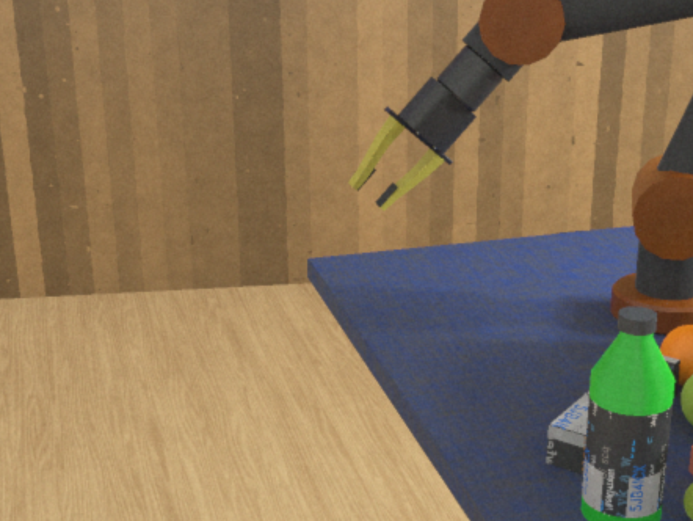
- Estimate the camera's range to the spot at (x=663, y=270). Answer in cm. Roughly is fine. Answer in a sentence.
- It's roughly 133 cm from the lens.
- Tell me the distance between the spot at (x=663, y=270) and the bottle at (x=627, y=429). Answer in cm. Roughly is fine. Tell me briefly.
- ~45 cm
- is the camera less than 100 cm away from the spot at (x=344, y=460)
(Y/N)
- N.
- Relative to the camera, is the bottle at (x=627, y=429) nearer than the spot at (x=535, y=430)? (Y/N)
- Y.
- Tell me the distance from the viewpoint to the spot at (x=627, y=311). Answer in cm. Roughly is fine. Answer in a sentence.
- It's roughly 93 cm from the lens.
